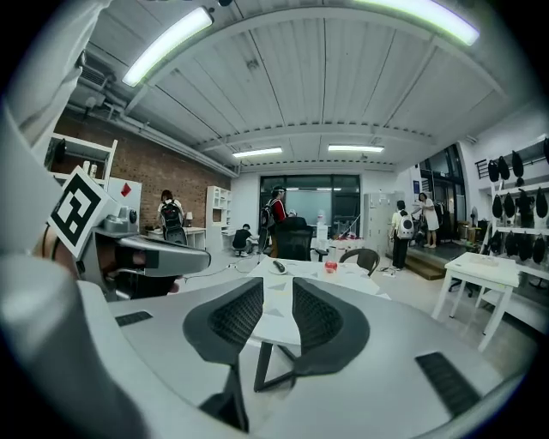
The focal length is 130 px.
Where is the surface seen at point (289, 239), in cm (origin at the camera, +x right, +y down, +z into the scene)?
(16.9, 33.0, 165.9)

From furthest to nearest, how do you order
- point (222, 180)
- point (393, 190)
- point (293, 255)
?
point (222, 180) > point (393, 190) > point (293, 255)

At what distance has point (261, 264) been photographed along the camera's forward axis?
0.863 metres

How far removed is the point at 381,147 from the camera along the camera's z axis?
2006 mm

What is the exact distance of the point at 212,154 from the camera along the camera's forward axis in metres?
3.434

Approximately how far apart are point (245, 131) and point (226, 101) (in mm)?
923

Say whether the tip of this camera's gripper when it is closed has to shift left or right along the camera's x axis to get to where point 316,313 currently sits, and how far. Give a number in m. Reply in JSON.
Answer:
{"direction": "right", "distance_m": 0.034}

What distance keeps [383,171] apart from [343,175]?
1.321 metres

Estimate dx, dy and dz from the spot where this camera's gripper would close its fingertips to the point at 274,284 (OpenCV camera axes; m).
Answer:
(-0.005, 0.301, 0.502)

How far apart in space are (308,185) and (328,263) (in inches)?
149.46

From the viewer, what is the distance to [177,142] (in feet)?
7.038

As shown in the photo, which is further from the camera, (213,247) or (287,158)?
(287,158)

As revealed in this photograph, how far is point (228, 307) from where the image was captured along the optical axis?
0.067 m

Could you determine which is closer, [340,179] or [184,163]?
[184,163]

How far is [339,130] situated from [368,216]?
2.414 m

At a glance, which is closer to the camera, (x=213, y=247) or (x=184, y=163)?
(x=184, y=163)

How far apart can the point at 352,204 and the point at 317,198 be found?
3.808 feet

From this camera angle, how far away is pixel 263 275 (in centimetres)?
69.8

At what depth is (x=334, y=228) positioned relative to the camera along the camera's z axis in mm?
3908

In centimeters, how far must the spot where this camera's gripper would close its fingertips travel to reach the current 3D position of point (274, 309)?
42.7

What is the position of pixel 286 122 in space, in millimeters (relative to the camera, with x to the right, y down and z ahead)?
(186, -1789, 2214)

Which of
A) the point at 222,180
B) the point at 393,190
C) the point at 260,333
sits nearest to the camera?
the point at 260,333

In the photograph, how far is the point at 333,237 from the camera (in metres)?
3.809

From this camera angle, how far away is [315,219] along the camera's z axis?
4109 mm

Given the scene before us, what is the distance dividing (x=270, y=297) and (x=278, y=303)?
52 mm

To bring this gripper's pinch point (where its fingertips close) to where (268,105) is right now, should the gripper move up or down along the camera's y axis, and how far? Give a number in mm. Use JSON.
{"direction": "up", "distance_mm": 1851}

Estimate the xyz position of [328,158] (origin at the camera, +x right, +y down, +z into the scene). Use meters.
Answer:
(1.596, -1.707, 3.621)
